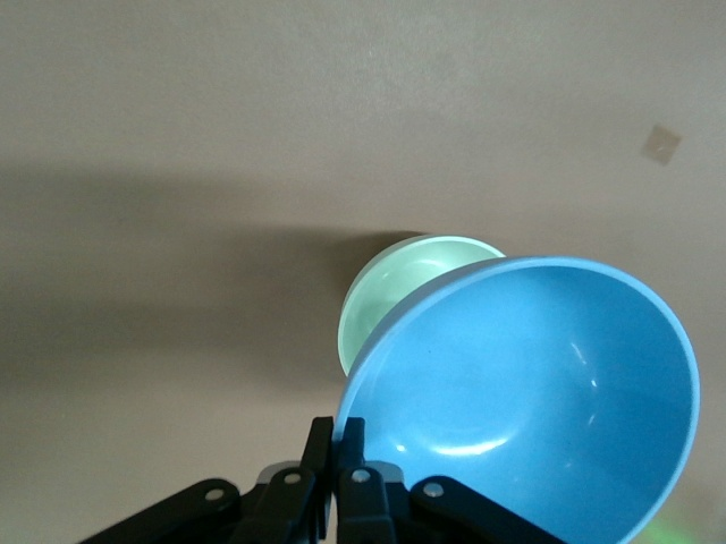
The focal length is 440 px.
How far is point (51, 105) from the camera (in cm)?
25.4
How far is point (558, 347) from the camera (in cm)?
17.8
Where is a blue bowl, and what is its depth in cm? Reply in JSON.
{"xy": [533, 380], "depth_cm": 18.6}
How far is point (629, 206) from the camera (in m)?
0.35
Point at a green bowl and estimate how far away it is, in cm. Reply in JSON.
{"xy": [420, 260], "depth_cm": 30.0}
